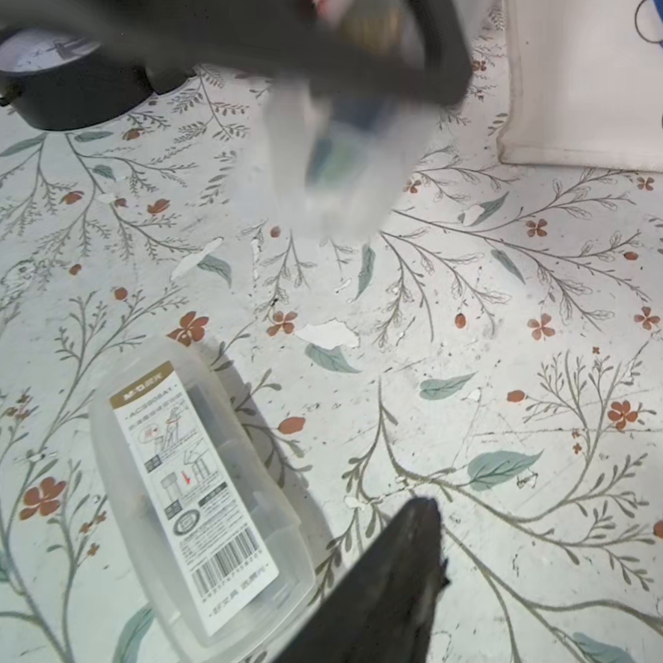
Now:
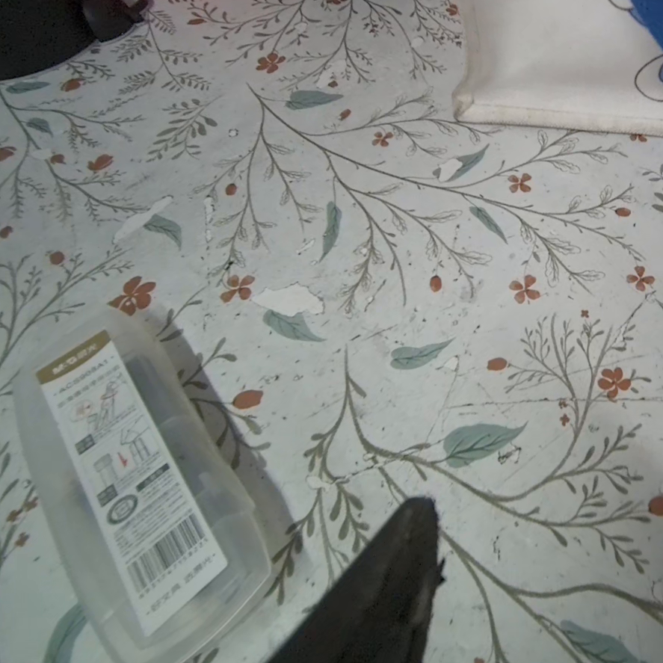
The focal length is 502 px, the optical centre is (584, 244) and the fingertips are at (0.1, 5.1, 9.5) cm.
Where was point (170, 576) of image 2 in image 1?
[229, 583]
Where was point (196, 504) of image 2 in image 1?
[251, 519]
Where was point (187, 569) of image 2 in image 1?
[244, 577]
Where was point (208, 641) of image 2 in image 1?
[258, 644]
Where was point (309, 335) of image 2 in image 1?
[346, 367]
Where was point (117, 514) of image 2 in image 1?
[182, 527]
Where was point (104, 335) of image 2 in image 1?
[168, 366]
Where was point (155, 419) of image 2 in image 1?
[214, 442]
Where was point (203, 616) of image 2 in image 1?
[256, 620]
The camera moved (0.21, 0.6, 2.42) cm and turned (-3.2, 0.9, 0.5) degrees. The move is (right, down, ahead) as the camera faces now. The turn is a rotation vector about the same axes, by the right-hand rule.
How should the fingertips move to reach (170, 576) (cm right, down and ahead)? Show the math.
Match in image 1: (229, 583)
Lens distortion: small
With the camera's turn undone = (229, 583) rotated by (3.2, -0.9, -0.5) degrees = (233, 550)
Shift in x = 233 - 170 = 63 px
Pixels from centre = 233 - 584 = -351 px
Depth = (focal length * move right - pixels from centre * move ahead) / shift = (502 * 0.21 - (-351) * 2.42) / 63 = (105.42 - (-849.42)) / 63 = 954.84 / 63 = 15.2 cm
Right of the camera ~ -12.6 cm
Down from the camera ~ 9.5 cm
From the fingertips = (right, down, depth) - fingertips = (-12.6, 9.5, 15.2) - (0.1, 5.1, 9.5) = (-12.7, 4.4, 5.7) cm
Between the fingers? no
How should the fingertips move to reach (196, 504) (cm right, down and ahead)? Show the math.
Match in image 1: (251, 519)
Lens distortion: small
With the camera's turn undone = (251, 519) rotated by (3.2, -0.9, -0.5) degrees = (252, 489)
Shift in x = 252 - 196 = 56 px
Pixels from centre = 252 - 584 = -332 px
Depth = (focal length * move right - pixels from centre * move ahead) / shift = (502 * 0.21 - (-332) * 2.42) / 56 = (105.42 - (-803.44)) / 56 = 908.86 / 56 = 16.2 cm
Right of the camera ~ -12.6 cm
Down from the camera ~ 7.9 cm
From the fingertips = (right, down, depth) - fingertips = (-12.6, 7.9, 16.2) - (0.1, 5.1, 9.5) = (-12.7, 2.8, 6.7) cm
Between the fingers? no
